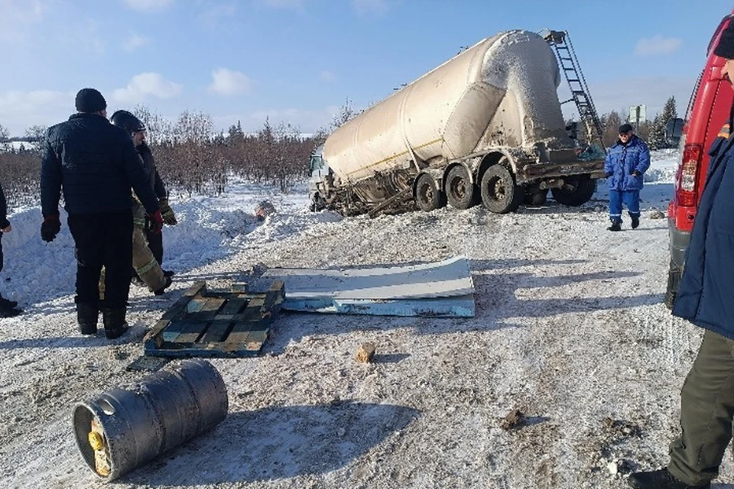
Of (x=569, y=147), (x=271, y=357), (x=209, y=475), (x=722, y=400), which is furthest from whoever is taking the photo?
(x=569, y=147)

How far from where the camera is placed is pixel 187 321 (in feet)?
13.9

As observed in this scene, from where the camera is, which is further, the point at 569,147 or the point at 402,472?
the point at 569,147

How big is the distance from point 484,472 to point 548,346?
1634mm

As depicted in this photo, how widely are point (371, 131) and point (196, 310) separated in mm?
8848

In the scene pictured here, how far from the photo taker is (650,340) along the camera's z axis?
378 centimetres

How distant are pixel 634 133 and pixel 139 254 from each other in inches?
276

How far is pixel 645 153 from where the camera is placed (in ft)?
24.3

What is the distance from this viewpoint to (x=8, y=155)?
36.0m

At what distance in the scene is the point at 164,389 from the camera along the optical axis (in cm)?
245

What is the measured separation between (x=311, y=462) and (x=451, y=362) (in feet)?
4.57

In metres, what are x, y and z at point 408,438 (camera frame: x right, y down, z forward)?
(0.22, 1.02, 2.67)

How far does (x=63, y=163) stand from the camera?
407 cm

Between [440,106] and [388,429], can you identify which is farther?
[440,106]

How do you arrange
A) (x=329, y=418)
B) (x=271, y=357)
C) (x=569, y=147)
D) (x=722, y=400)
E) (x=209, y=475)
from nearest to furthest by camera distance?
(x=722, y=400)
(x=209, y=475)
(x=329, y=418)
(x=271, y=357)
(x=569, y=147)

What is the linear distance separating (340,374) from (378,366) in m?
0.29

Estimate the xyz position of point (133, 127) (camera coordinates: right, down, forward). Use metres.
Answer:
(-2.49, -1.24, 5.38)

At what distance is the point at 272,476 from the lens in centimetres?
239

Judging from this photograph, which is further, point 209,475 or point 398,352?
point 398,352

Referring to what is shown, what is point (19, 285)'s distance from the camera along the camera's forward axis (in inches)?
240

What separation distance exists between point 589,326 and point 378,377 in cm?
190

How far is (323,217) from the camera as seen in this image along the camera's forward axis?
454 inches

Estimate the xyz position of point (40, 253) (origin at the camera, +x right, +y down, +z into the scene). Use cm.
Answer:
(-476, 13, 735)
